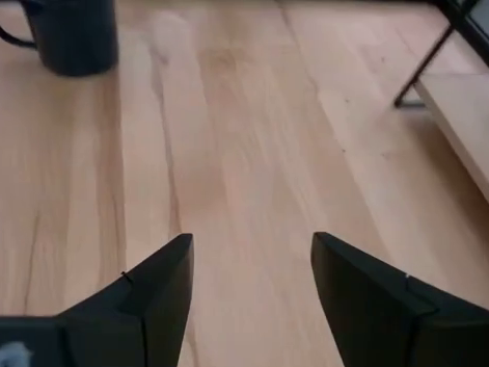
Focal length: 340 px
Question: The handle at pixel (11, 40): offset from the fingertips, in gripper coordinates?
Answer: Move 0.231 meters left, 0.079 meters up and 0.288 meters forward.

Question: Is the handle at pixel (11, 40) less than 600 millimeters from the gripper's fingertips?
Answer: yes

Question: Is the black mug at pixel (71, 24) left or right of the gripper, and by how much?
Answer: It's 0.150 meters left.

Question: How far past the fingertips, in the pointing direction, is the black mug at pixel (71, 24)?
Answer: 0.250 meters.

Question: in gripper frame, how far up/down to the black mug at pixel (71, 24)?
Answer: Shift 0.090 meters up.

